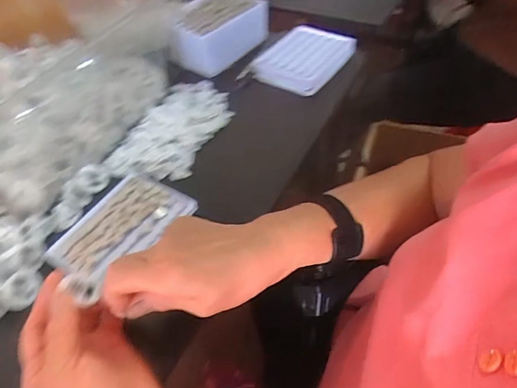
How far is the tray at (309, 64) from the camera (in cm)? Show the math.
Edges: (249, 70), (356, 40)
Physical span ≈ 16.7 cm
Span in pixels = √((356 - 249)² + (70 - 40)²) = 111 px
Focal length ≈ 400 px
Distance = focal length × physical span / span in pixels = 400 × 16.7 / 111 = 60.2 cm
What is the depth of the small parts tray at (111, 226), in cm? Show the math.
Edges: (61, 270), (170, 187)
Physical span ≈ 14.6 cm
Span in pixels = √((170 - 61)² + (270 - 187)²) = 137 px
Distance = focal length × physical span / span in pixels = 400 × 14.6 / 137 = 42.6 cm
